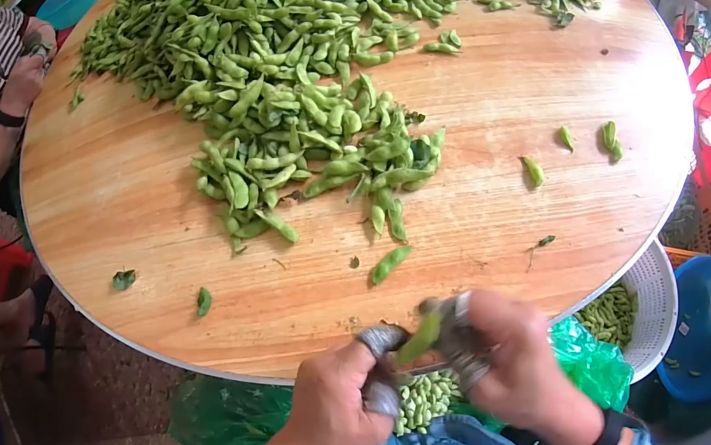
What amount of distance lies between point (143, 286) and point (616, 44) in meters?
0.679

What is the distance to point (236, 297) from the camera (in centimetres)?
34.5

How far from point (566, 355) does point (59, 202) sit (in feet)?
2.327

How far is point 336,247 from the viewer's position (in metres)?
0.351

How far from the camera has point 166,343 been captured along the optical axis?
333 mm

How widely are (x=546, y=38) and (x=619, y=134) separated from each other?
0.163m

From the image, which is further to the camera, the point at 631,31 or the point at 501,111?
the point at 631,31

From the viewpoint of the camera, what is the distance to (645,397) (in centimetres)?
86.4

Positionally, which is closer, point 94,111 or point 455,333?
point 455,333

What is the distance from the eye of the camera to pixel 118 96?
0.492 m

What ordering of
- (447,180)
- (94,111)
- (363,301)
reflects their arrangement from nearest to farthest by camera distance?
(363,301) → (447,180) → (94,111)

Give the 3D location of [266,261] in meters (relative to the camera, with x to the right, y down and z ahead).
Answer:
(-0.081, 0.035, 0.354)

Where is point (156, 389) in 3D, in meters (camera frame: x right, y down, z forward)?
(-0.619, 0.506, 1.023)

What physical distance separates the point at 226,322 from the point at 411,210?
198 mm

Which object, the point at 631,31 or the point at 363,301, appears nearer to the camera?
the point at 363,301

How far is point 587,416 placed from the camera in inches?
8.15

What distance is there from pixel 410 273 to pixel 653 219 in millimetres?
271

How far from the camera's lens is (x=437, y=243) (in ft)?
1.121

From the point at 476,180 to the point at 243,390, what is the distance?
1.254 feet

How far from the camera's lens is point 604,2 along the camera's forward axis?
46.4 cm

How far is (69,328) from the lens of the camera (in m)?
1.153

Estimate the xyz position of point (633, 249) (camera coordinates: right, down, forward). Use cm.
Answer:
(27.7, 1.7, 31.8)

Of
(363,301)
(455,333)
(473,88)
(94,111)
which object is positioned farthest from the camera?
(94,111)
